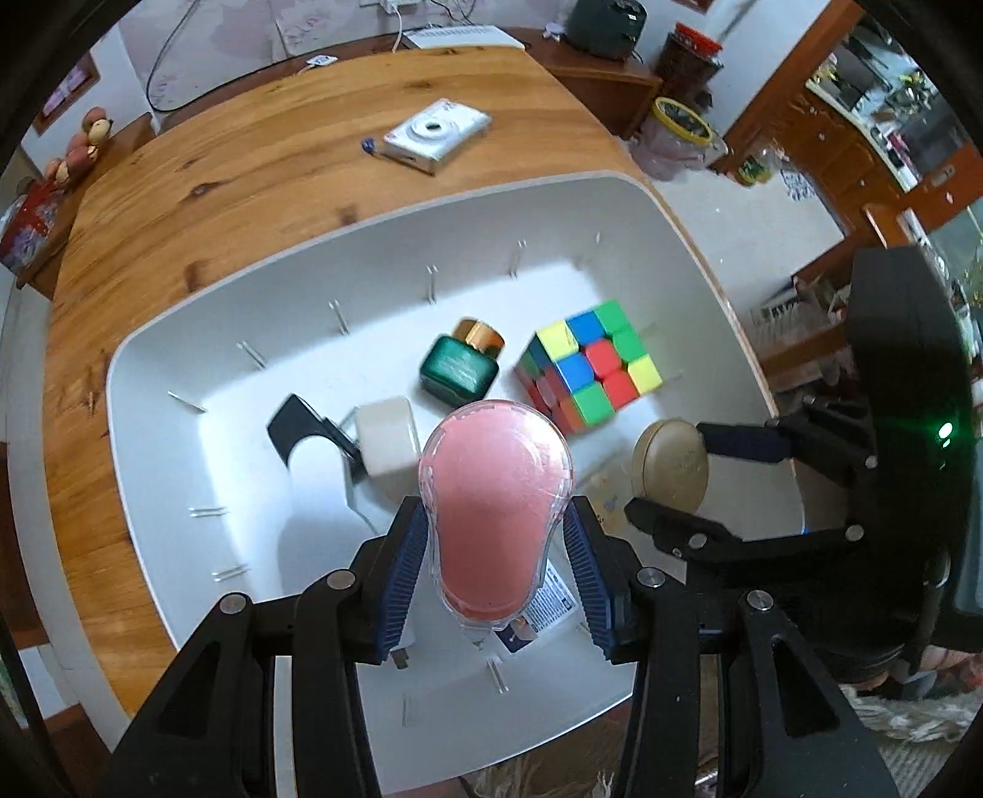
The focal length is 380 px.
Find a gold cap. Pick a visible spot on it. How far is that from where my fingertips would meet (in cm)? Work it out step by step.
Where the fingertips would meet: pixel (491, 508), depth ≈ 13.1 cm
Gold cap: pixel (476, 333), depth ≈ 19.5 cm
Forward = object depth - fingertip depth = 19.5 - 13.1 = 6.4 cm
Right of the fingertips ≈ -0.8 cm
Down from the fingertips ≈ -7.5 cm
Straight-line distance = √(forward² + right² + down²) = √(6.4² + (-0.8)² + (-7.5)²) = 9.9 cm
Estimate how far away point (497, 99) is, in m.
0.295
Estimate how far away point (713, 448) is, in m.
0.167
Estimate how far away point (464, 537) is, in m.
0.101
